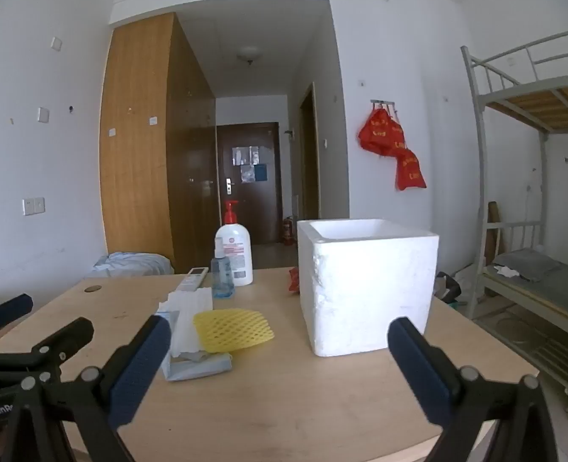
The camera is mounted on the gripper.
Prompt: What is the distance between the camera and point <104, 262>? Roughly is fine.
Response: 153 cm.

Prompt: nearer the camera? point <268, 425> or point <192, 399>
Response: Point <268, 425>.

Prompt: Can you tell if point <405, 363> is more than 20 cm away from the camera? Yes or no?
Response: No.

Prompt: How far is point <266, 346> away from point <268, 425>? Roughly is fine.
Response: 15 cm.

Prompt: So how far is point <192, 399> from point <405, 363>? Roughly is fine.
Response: 26 cm.

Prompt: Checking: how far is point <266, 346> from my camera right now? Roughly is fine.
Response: 35 cm.

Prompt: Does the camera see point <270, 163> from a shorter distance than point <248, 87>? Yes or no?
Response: No.

